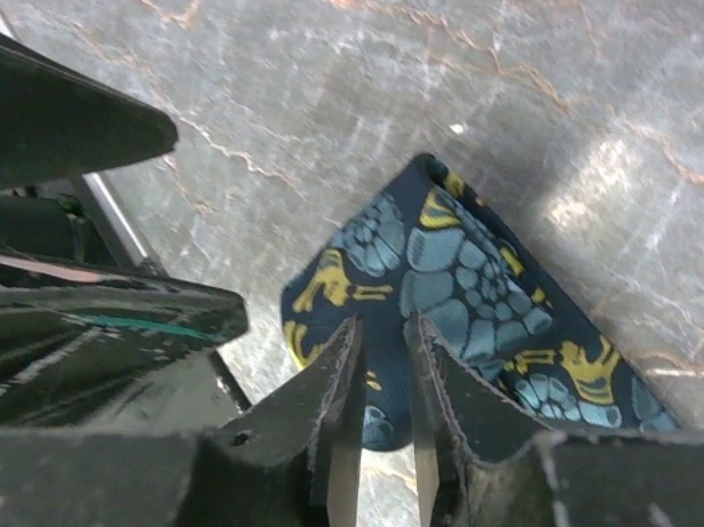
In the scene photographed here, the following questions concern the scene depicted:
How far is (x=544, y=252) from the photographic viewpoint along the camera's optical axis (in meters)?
0.198

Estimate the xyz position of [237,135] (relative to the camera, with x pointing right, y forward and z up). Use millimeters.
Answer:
(-55, 285, 62)

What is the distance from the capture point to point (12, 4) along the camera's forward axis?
408 mm

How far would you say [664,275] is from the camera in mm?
176

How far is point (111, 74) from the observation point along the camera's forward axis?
0.344m

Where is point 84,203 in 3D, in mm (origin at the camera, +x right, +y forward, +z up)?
(-156, 349, 35)

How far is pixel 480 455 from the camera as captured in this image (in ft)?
0.221

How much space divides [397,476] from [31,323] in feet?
0.529

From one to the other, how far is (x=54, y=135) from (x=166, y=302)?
8.5 cm

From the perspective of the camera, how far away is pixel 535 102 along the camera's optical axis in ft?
0.657

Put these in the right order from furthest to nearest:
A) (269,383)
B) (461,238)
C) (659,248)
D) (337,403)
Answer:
(269,383) > (659,248) > (461,238) > (337,403)

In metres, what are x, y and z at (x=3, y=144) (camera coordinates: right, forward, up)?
(-0.102, 0.176, 0.035)

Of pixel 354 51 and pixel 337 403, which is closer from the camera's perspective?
pixel 337 403

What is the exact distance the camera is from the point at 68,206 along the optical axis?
0.340 metres

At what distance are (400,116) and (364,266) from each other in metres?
0.086

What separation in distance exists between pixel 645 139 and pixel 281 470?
17.6cm

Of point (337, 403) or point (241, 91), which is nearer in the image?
point (337, 403)

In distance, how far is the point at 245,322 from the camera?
0.146 metres

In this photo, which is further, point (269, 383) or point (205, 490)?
point (269, 383)

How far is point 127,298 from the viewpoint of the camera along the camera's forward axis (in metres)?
0.124

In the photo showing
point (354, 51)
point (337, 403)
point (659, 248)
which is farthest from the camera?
point (354, 51)

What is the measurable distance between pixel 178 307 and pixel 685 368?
150 mm

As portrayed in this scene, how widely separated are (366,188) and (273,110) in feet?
0.216
